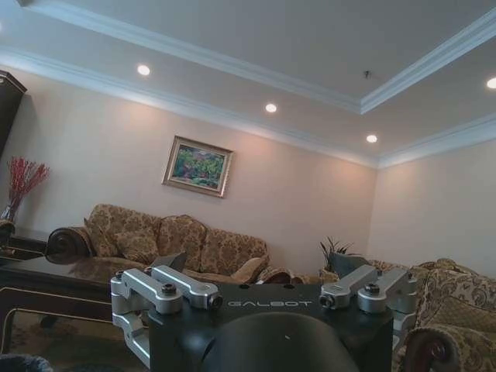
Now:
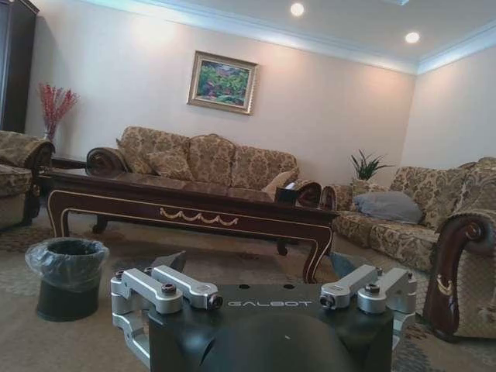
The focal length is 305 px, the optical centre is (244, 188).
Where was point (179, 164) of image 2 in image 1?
[147, 246]
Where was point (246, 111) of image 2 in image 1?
[220, 194]
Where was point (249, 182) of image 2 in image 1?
[218, 267]
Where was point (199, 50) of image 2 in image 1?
[178, 135]
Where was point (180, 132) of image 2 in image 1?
[151, 213]
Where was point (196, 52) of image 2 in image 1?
[175, 136]
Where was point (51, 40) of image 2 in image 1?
[33, 116]
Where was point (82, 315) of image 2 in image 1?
out of view
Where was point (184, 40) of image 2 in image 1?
[165, 125]
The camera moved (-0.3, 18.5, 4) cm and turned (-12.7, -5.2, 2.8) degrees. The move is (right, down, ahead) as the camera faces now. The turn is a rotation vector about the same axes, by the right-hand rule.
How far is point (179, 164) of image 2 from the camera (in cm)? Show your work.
In image 1: (147, 246)
Lens distortion: small
With the camera's turn undone = (147, 246) rotated by (12.7, 5.2, -2.8) degrees = (179, 181)
Disparity in y = 181 - 164 = 17 px
Pixels from centre = 181 - 188 = -7 px
Depth = (focal length * move down - pixels from centre * move ahead) / disparity = (305 * 18.5 - (-7) * 4) / 17 = (5642.5 - (-28)) / 17 = 5670.5 / 17 = 333.6 cm
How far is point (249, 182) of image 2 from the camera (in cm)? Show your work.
In image 1: (218, 267)
Lens distortion: small
With the camera's turn undone = (218, 267) rotated by (12.7, 5.2, -2.8) degrees = (248, 198)
Disparity in y = 198 - 182 = 16 px
Pixels from centre = 198 - 188 = 10 px
Depth = (focal length * move down - pixels from centre * move ahead) / disparity = (305 * 18.5 - 10 * 4) / 16 = (5642.5 - 40) / 16 = 5602.5 / 16 = 350.2 cm
